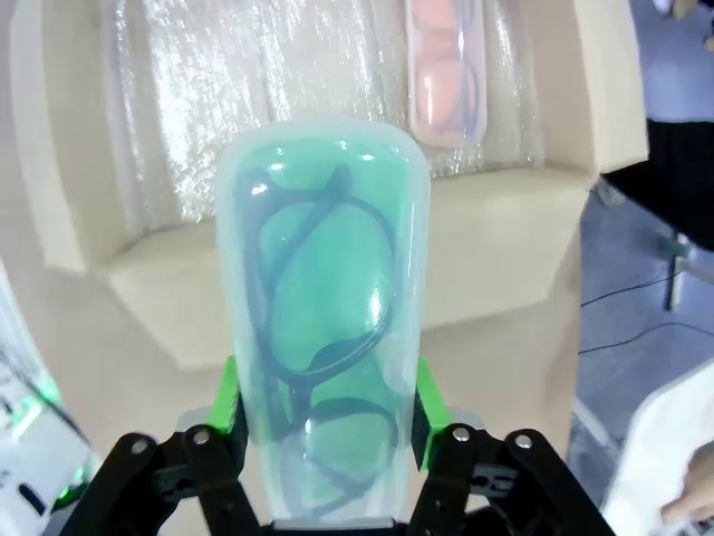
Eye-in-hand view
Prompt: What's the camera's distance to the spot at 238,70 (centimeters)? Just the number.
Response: 28.3

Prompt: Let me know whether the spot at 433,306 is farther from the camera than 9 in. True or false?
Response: true

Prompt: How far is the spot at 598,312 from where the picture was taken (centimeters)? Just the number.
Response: 149.4

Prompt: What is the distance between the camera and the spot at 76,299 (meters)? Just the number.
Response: 0.334

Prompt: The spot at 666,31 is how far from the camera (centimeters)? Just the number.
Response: 107.3

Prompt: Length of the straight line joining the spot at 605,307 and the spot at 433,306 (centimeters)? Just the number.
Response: 153.6

